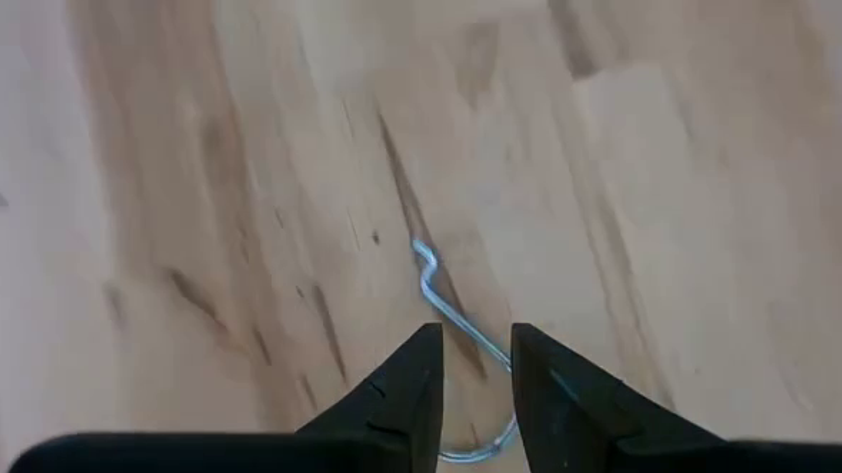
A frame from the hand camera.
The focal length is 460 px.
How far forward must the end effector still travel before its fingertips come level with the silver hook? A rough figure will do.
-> 2 centimetres
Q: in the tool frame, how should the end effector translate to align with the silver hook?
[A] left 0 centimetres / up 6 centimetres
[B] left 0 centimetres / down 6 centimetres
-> [B] left 0 centimetres / down 6 centimetres
